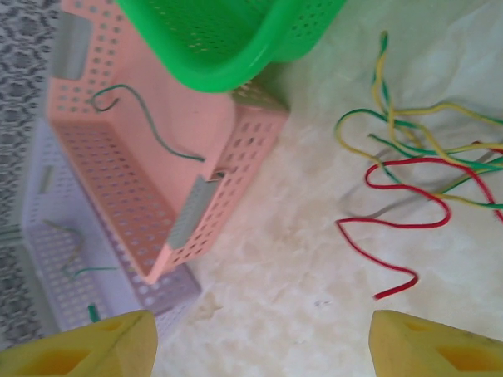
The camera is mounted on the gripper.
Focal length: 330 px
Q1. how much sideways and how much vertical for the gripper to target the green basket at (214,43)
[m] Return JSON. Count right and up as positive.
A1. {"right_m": -0.036, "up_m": 0.074}

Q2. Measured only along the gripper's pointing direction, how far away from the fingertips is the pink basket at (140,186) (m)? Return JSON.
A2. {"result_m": 0.315}

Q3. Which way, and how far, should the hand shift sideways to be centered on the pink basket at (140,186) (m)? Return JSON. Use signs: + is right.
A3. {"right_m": -0.153}

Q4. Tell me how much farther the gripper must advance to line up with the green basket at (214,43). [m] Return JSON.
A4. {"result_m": 0.209}

